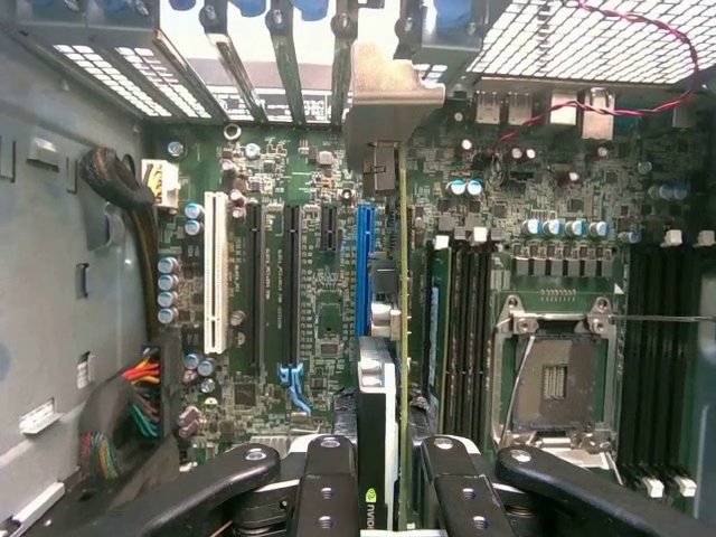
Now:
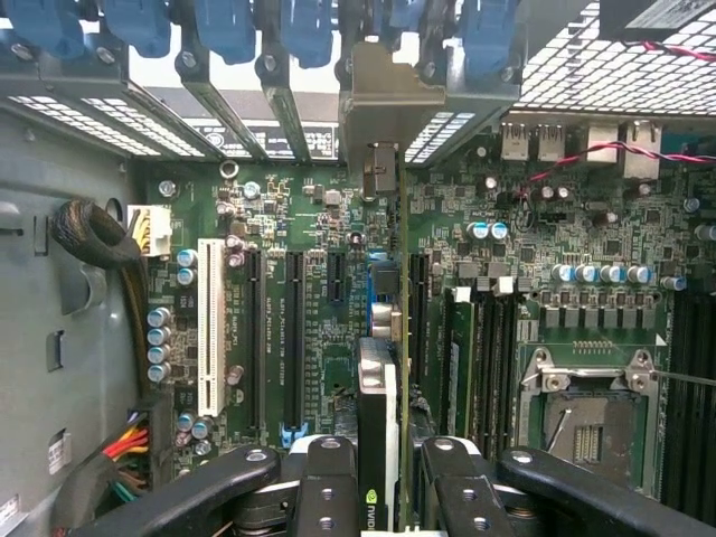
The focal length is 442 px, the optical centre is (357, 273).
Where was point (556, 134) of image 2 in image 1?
[524, 101]
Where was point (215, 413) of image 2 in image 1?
[219, 350]
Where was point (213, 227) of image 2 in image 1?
[217, 184]
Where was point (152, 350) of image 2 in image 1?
[162, 295]
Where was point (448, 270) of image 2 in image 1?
[429, 224]
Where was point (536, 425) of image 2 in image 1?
[508, 365]
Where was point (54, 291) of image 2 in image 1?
[81, 227]
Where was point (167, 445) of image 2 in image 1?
[175, 381]
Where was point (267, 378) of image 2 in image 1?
[266, 322]
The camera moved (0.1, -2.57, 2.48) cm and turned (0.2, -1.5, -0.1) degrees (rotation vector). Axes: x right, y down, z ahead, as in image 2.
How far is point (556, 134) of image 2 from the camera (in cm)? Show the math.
Same point in image 1: (524, 101)
Lens distortion: small
With the camera's turn undone = (524, 101) rotated by (-0.2, 1.5, 0.1) degrees = (537, 101)
Shift in y = 101 - 134 = -33 px
Pixels from centre = 101 - 273 = -172 px
Depth = (focal length * move down - pixels from centre * move ahead) / shift = (442 * (-2.57) - (-172) * 2.48) / (-33) = (-1135.94 - (-426.56)) / (-33) = -709.38 / (-33) = 21.5 cm
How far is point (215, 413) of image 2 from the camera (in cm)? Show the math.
Same point in image 1: (219, 350)
Lens distortion: small
With the camera's turn undone = (219, 350) rotated by (-0.2, 1.5, 0.1) degrees = (231, 351)
Shift in y = 351 - 413 = -62 px
Pixels from centre = 351 - 273 = 78 px
Depth = (focal length * move down - pixels from centre * move ahead) / shift = (442 * (-2.57) - 78 * 2.48) / (-62) = (-1135.94 - 193.44) / (-62) = -1329.38 / (-62) = 21.4 cm
